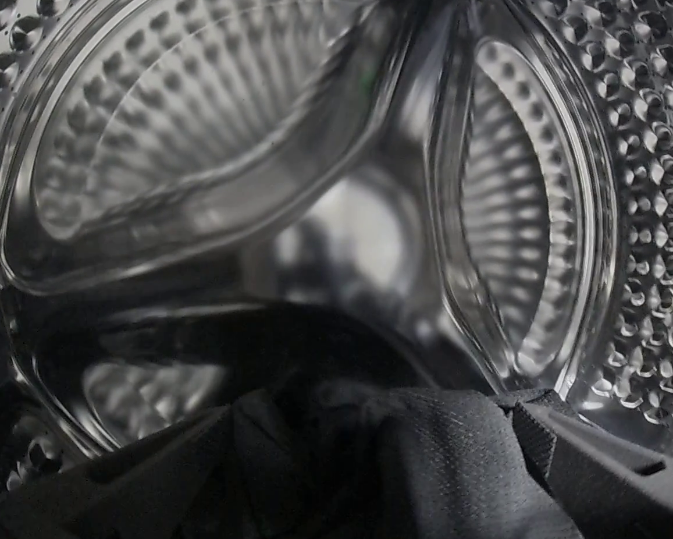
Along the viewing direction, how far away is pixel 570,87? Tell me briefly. In camera coordinates, pixel 570,87 has a depth of 18.3 centimeters.
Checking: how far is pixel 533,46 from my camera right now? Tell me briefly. The depth at pixel 533,46 is 17.9 centimeters.
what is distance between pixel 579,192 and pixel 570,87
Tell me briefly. The distance from pixel 579,192 to pixel 570,87 is 9.8 centimeters.
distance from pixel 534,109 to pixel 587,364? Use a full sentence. A string stretched from pixel 534,109 to pixel 587,364 would measure 24.2 centimeters.
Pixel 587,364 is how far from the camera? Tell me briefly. Pixel 587,364 has a depth from the camera of 21.2 centimeters.
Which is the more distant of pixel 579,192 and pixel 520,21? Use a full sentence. Comparing how far pixel 579,192 and pixel 520,21 are from the camera, the farther is pixel 579,192.
